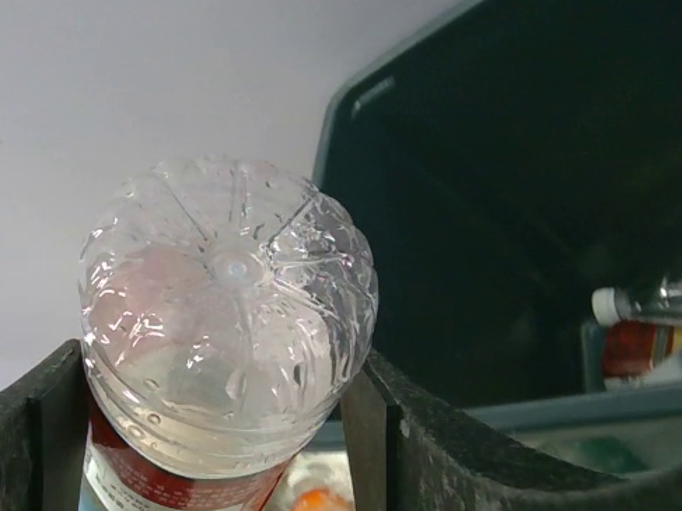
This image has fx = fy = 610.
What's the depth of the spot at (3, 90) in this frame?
47.4 centimetres.
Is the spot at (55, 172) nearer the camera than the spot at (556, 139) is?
No.
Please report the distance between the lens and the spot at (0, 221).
63.3 centimetres.
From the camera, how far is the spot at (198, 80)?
46.0 centimetres.
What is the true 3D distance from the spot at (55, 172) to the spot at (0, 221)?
13.4 centimetres.
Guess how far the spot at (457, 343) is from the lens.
44.6 centimetres.
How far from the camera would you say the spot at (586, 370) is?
57.2 centimetres.
